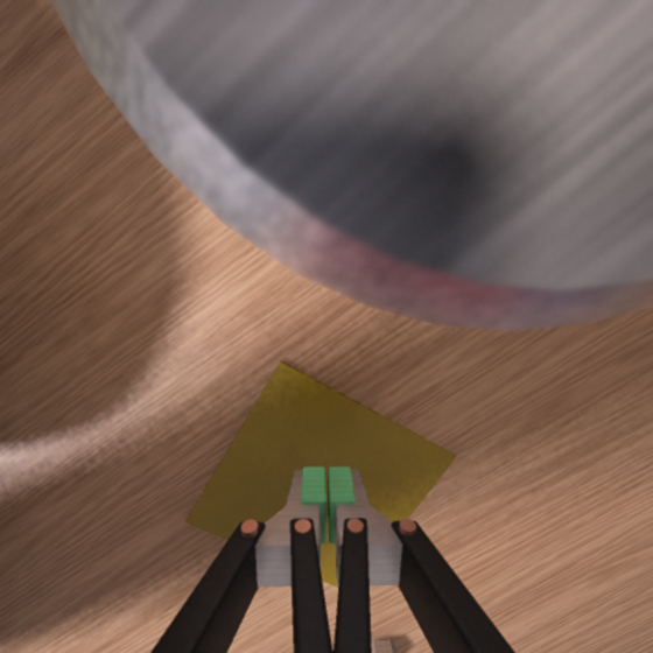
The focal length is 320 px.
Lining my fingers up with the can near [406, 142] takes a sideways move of 3 millimetres right.
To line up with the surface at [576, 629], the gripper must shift right.
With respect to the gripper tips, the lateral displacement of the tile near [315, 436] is 4 millimetres left.
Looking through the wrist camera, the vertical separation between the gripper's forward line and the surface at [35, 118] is 132 millimetres up.
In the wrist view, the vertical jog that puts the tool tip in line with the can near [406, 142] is 93 millimetres up.
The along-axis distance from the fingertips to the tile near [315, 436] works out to 28 millimetres.
